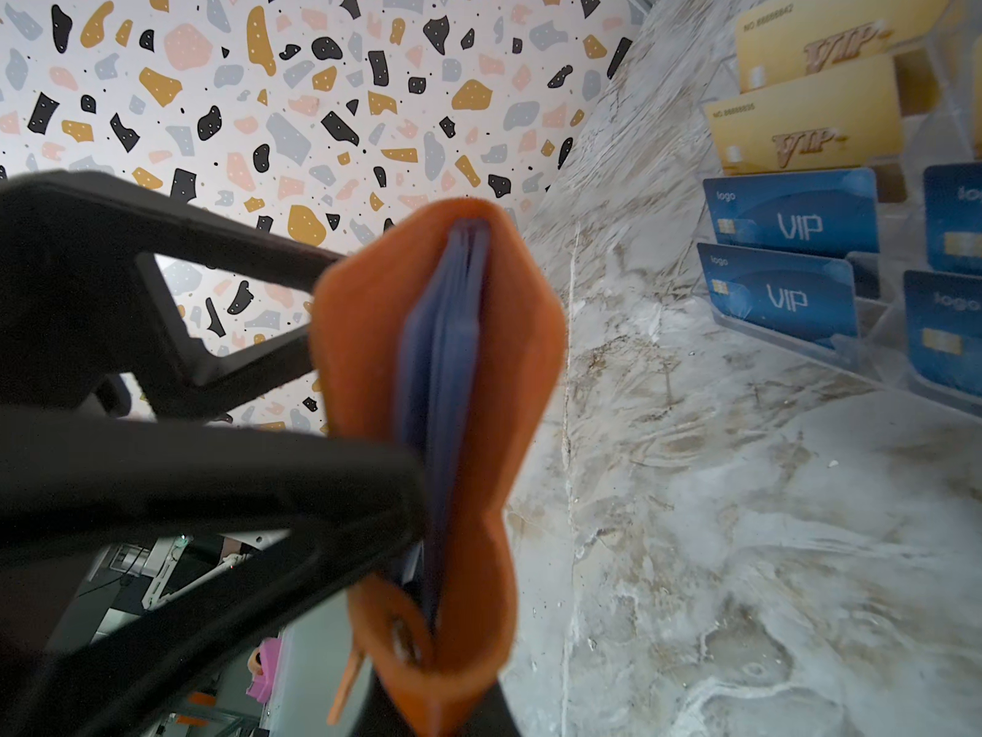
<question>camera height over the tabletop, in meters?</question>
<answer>0.226</answer>
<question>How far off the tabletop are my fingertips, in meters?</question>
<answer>0.176</answer>
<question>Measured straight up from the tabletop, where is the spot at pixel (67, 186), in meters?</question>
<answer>0.281</answer>
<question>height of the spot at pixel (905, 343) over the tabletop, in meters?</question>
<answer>0.023</answer>
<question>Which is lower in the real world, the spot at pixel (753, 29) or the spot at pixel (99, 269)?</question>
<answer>spot at pixel (753, 29)</answer>
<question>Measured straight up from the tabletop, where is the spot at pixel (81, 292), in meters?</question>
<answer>0.274</answer>
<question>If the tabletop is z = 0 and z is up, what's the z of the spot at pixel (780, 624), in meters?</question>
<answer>0.000</answer>
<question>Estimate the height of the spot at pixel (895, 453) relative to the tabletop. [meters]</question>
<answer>0.000</answer>
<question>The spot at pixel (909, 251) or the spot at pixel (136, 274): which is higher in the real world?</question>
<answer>spot at pixel (136, 274)</answer>
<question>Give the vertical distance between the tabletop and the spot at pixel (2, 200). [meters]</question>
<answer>0.287</answer>
